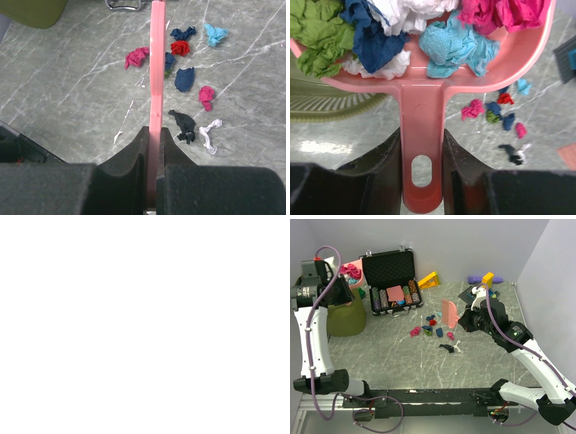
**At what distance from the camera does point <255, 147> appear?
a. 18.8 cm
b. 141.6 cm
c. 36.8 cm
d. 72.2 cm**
c. 36.8 cm

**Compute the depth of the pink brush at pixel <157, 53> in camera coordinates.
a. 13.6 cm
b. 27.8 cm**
a. 13.6 cm

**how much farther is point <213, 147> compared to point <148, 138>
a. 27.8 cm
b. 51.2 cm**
a. 27.8 cm

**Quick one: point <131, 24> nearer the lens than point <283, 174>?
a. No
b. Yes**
a. No

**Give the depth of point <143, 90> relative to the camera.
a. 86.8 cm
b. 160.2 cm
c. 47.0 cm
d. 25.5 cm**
c. 47.0 cm

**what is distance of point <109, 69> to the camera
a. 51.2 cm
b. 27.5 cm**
a. 51.2 cm

